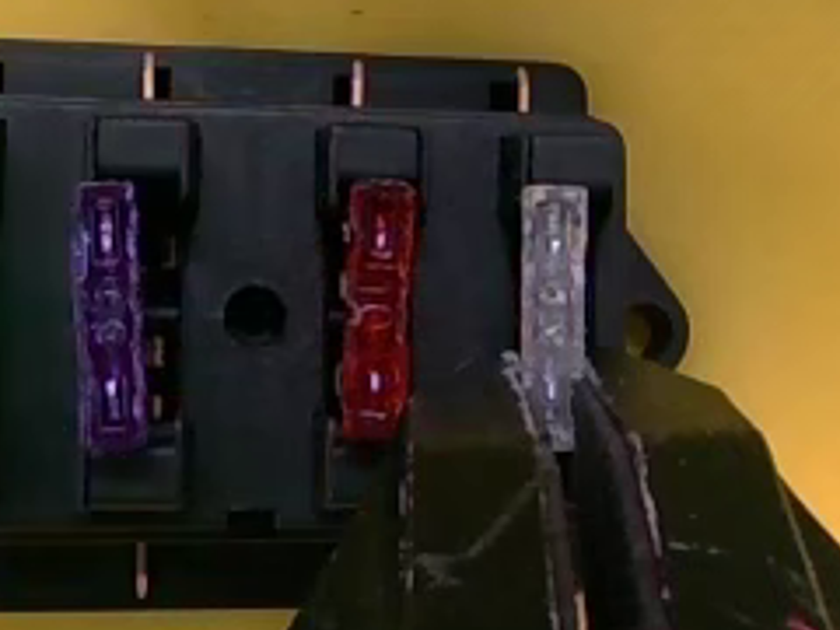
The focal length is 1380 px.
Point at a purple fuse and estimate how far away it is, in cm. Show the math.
Location: (103, 236)
Edge pixels: (101, 182), (115, 451)
Size in the image = √((115 − 101)² + (451 − 182)²) = 269 px
Physical size ≈ 2.1 cm
Depth = focal length × physical size ÷ size in the image = 1380 × 2.1 ÷ 269 = 10.8 cm
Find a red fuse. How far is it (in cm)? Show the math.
Location: (383, 204)
Edge pixels: (370, 443), (383, 180)
Size in the image = √((383 − 370)² + (443 − 180)²) = 263 px
Physical size ≈ 2.1 cm
Depth = focal length × physical size ÷ size in the image = 1380 × 2.1 ÷ 263 = 11.0 cm
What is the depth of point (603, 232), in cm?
11.1
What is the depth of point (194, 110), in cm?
11.3
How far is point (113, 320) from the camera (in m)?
0.11
